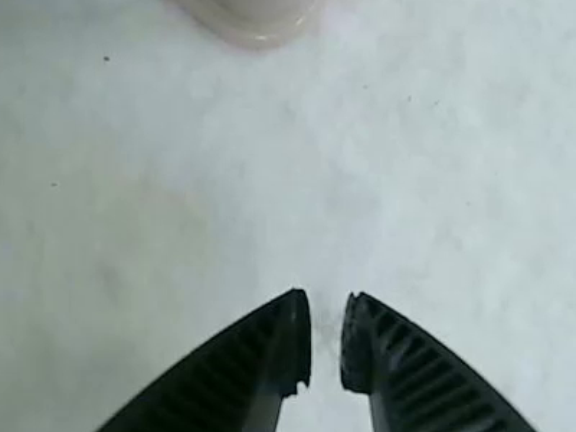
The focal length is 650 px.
Input: Looking from the camera, how much further away is point 450,85 than point 199,408? Tell me briefly.
Output: By about 98 mm.
Input: Give the depth of point 38,238 relative to the camera. Answer in a sentence.
Output: I'd estimate 161 mm.
Input: Please tell me the depth of point 94,288 as seen from the camera. Answer in a sentence.
Output: I'd say 161 mm.
Input: Is point 513,265 more distant from the camera than 400 mm? Return a boolean.
Output: false
Input: If you measured straight from point 513,265 to point 38,238 with a ruler, what would you get? Answer in a sentence.
Output: The distance is about 130 mm.
Input: How much distance separates the camera from point 64,173? Tell me briefly.
Output: About 166 mm from the camera.
Input: Checking: how far is point 318,380 from my camera right now? Answer in a sentence.
Output: I'd estimate 169 mm.
